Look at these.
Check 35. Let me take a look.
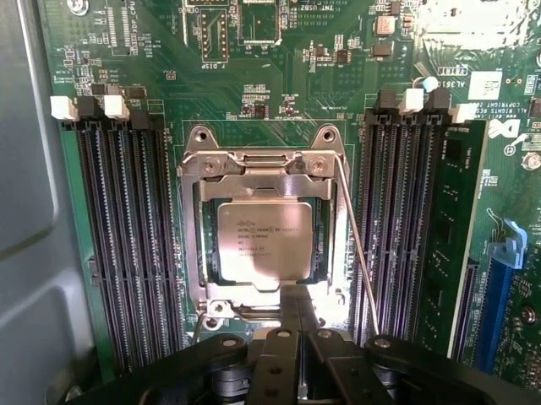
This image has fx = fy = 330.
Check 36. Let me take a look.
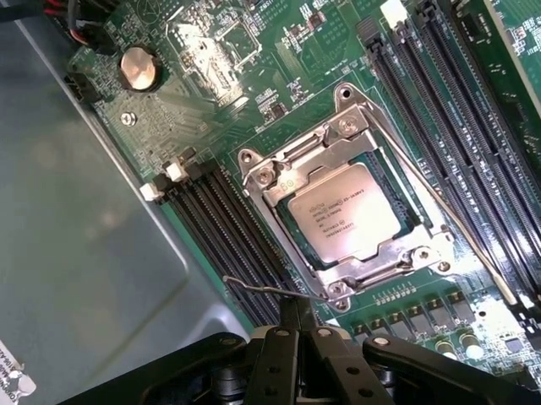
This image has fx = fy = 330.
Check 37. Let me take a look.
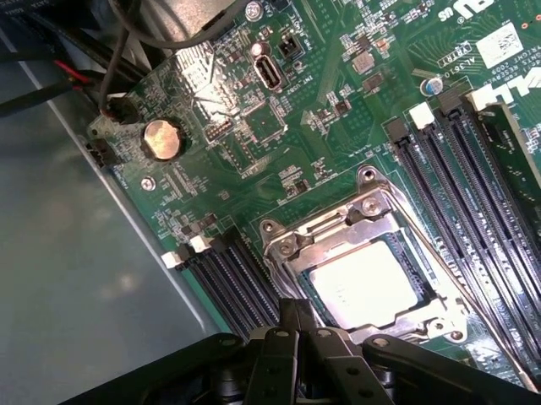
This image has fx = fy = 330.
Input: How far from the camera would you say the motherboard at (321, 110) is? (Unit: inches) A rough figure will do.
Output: 6
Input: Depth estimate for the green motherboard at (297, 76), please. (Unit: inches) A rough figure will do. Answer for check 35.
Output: 6
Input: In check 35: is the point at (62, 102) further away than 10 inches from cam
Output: no
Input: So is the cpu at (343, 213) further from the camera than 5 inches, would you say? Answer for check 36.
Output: yes
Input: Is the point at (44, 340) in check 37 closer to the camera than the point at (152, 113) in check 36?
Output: yes
